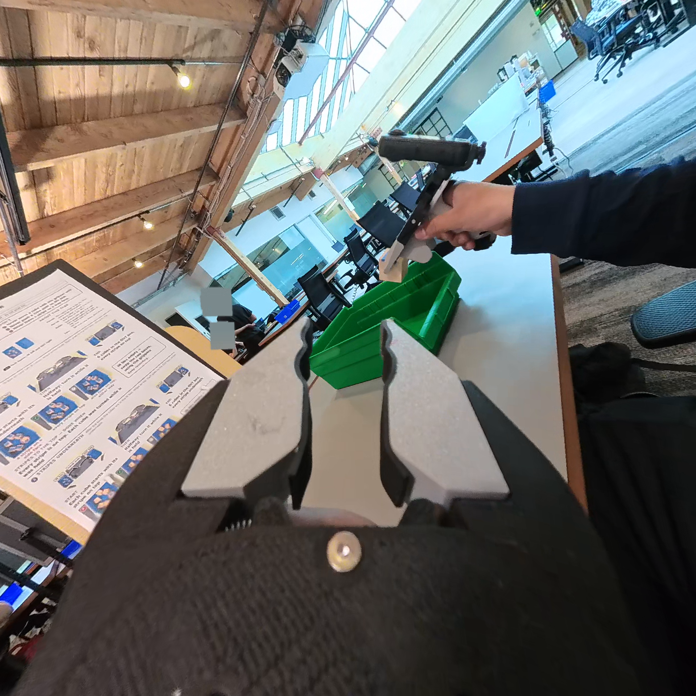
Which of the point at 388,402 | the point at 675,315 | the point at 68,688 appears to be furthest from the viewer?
the point at 675,315

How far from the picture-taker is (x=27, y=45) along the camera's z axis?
2095mm

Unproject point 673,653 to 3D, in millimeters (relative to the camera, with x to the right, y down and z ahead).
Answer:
(251, 235, 225)

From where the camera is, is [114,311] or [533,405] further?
[114,311]

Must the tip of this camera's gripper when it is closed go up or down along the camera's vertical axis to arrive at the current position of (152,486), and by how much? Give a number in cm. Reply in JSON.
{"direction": "down", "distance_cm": 4.5}

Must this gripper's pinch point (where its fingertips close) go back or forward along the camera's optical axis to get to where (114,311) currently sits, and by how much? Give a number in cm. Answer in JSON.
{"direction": "forward", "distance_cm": 40.3}

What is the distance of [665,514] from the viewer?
270 mm

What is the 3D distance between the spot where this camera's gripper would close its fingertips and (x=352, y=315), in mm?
595

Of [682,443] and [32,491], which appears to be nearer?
[682,443]

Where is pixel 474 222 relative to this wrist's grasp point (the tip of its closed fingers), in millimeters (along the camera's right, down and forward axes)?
(162, -145, 220)

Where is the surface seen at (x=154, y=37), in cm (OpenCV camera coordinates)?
(-180.6, -289.6, 272.7)

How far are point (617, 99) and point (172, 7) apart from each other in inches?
186.70

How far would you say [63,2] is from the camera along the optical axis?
1824 mm

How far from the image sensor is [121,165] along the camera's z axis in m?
3.68

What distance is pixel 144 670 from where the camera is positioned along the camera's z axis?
0.125ft

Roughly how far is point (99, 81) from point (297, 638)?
4.26m

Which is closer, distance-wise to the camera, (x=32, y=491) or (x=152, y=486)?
(x=152, y=486)

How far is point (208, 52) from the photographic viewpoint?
10.816 feet

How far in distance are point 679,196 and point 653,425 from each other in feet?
0.77

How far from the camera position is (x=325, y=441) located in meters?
0.50

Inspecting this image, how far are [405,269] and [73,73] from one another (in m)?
3.82

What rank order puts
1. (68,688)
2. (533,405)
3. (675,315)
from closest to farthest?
(68,688)
(533,405)
(675,315)

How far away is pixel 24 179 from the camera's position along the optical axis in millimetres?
2864

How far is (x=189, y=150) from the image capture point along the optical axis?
14.442 feet

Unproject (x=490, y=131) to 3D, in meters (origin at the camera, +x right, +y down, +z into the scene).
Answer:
(1.437, -2.186, 2.942)

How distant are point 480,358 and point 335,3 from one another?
15.689 ft

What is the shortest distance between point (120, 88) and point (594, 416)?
175.23 inches
